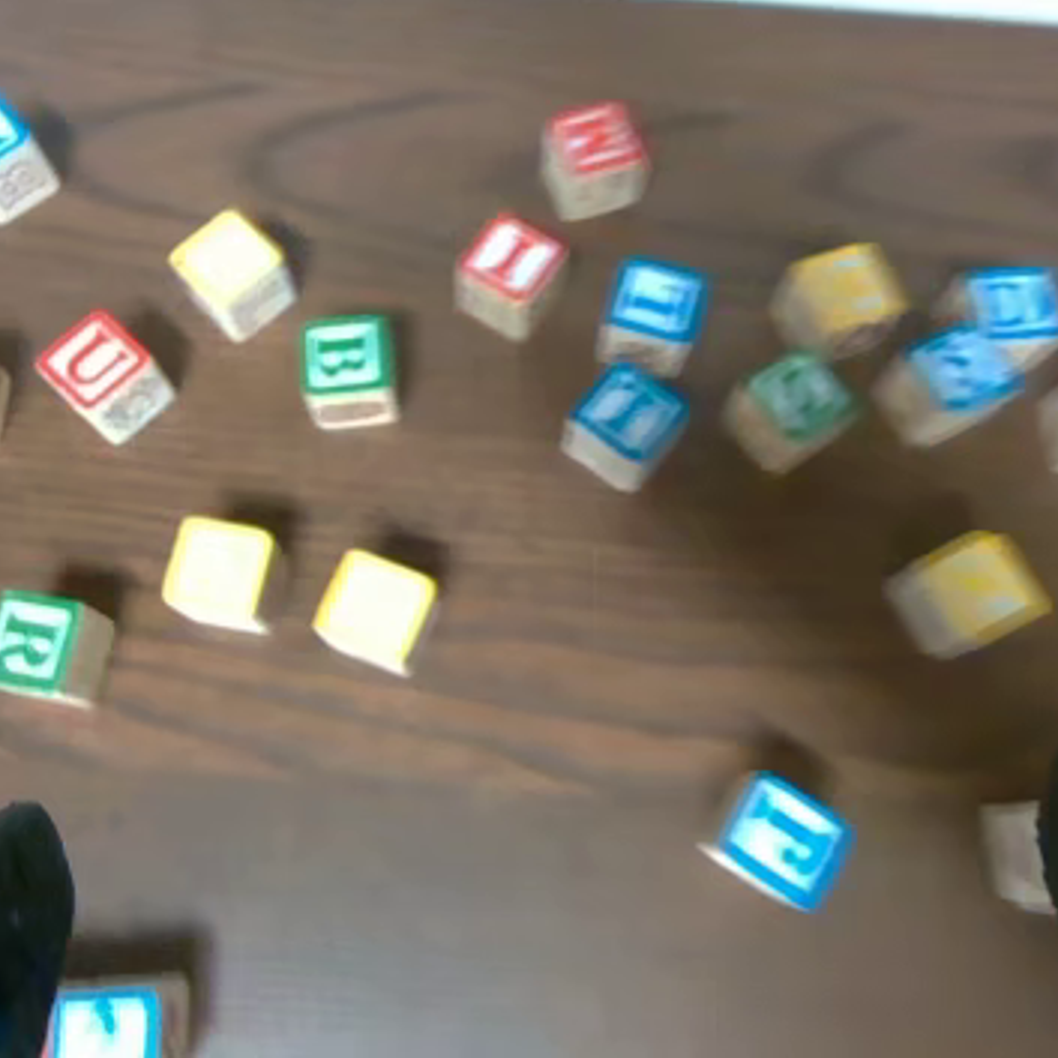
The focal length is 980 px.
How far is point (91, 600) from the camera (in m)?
0.344
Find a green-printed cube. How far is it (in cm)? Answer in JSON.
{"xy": [349, 379], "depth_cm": 34.3}
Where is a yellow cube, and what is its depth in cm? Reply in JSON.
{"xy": [376, 609], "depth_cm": 31.6}
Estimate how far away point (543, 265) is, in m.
0.360
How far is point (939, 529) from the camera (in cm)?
36.5
